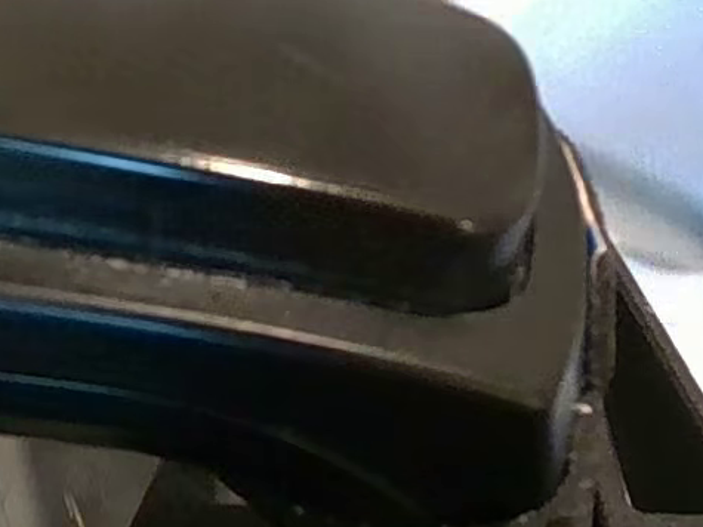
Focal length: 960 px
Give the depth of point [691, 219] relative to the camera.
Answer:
0.67 metres from the camera.
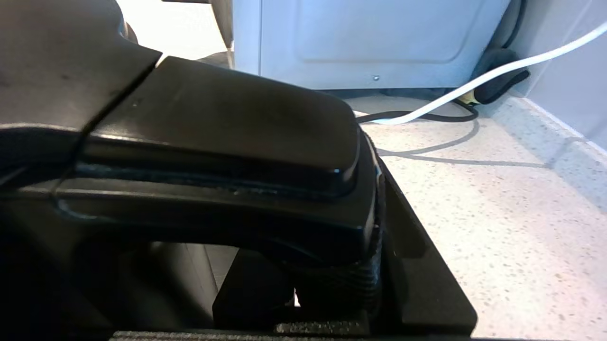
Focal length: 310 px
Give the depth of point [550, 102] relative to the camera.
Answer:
0.37 metres from the camera.
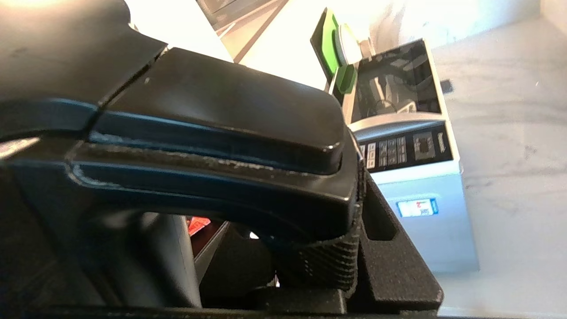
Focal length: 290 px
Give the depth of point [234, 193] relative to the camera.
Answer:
0.05 metres from the camera.
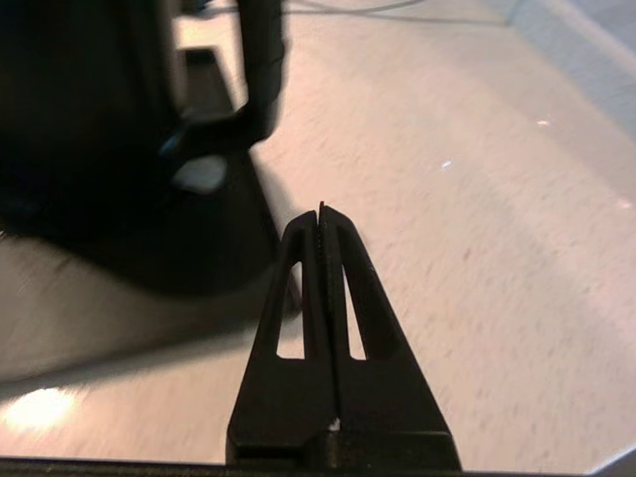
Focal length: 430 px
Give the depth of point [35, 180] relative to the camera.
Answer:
0.21 metres from the camera.
